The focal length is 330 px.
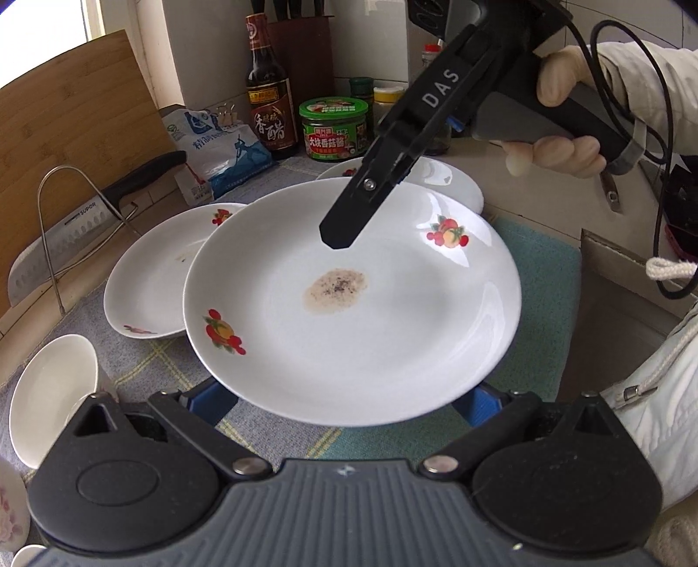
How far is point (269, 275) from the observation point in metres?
0.190

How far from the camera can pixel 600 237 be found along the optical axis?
30.4cm

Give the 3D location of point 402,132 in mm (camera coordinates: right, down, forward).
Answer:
(21, -60, 110)

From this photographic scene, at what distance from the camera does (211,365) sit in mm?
121

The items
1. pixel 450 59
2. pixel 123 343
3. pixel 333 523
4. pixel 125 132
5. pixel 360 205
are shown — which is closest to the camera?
pixel 333 523

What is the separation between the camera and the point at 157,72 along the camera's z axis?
0.385m

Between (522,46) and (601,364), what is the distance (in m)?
0.551

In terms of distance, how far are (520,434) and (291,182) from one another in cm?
40.6

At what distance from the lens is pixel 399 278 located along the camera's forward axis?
0.190m

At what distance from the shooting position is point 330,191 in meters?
0.217

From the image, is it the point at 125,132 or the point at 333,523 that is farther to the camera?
the point at 125,132

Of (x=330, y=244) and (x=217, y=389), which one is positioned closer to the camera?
(x=217, y=389)

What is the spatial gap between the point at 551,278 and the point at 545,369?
10.1 centimetres

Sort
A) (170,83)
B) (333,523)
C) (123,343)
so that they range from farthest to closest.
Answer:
(170,83) → (123,343) → (333,523)

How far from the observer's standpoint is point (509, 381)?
0.198 meters

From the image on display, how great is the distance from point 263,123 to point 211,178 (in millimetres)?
122

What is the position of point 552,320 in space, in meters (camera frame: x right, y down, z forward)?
(0.171, 0.023, 0.228)

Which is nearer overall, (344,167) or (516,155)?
(516,155)

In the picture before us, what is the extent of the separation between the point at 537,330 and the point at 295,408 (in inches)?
7.97

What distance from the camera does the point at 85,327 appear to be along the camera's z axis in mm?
261

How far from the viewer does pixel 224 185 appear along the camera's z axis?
1.343 feet

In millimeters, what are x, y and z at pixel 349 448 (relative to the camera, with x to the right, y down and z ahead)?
(2, 93, 179)

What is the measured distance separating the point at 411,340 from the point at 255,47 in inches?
18.09
